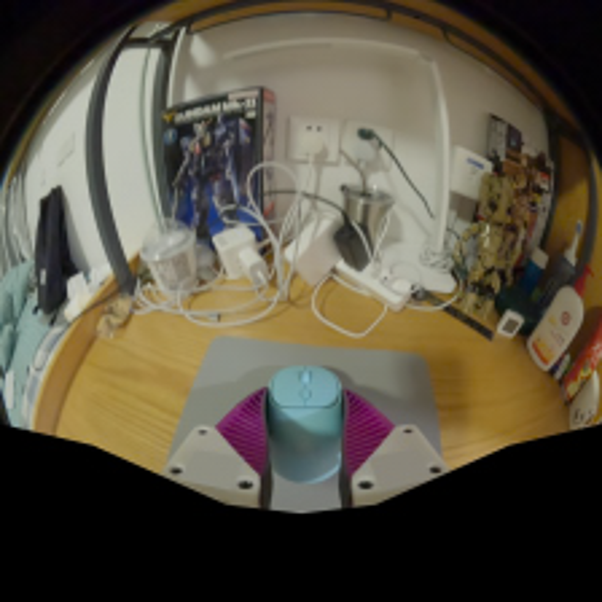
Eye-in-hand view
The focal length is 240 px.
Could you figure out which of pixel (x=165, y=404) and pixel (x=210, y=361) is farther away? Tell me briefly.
Probably pixel (x=210, y=361).
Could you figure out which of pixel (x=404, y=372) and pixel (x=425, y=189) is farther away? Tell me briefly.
Probably pixel (x=425, y=189).
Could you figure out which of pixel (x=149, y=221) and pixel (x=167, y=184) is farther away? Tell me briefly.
Probably pixel (x=149, y=221).
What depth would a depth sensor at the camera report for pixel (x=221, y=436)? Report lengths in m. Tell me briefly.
Looks like 0.093 m.
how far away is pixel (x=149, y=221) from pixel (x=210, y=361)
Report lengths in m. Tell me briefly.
Best guess: 0.421 m.
